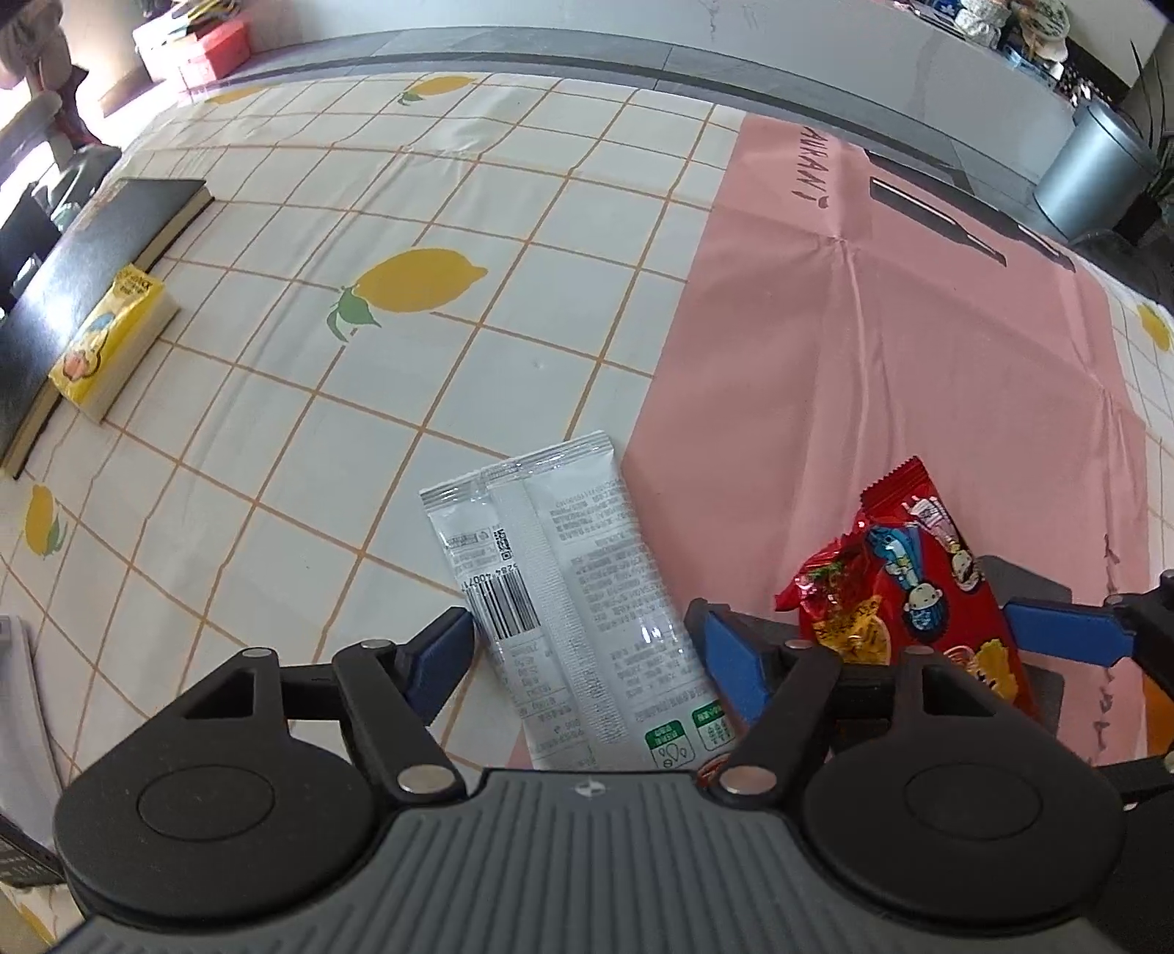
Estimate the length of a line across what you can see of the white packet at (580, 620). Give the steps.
Actual size: about 5.3 cm
Endpoints: (492, 658), (663, 586)
Apparent size = sqrt((663 - 492)^2 + (658 - 586)^2) = 186 px
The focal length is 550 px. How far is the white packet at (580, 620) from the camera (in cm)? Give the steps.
Distance = focal length * actual size / apparent size = 550 * 5.3 / 186 = 15.7 cm
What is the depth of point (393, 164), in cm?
23.6
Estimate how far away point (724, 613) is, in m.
0.14
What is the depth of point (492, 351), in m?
0.19
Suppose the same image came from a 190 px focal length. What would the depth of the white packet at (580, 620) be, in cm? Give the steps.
Distance = focal length * actual size / apparent size = 190 * 5.3 / 186 = 5.4 cm
